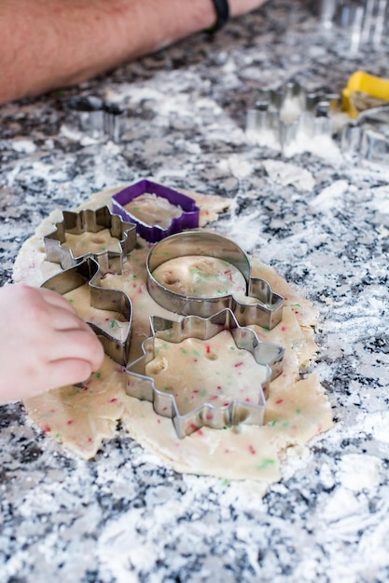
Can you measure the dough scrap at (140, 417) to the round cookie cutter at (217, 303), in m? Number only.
0.088
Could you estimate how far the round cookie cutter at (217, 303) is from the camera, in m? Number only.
0.597
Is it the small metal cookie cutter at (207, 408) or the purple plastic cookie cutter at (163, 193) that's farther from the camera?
purple plastic cookie cutter
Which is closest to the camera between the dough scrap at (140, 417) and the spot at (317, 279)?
dough scrap at (140, 417)
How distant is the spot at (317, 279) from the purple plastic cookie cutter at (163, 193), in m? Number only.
0.132
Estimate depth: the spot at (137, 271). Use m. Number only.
0.648
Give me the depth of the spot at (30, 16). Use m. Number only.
0.815
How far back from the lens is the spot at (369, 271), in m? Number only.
0.666
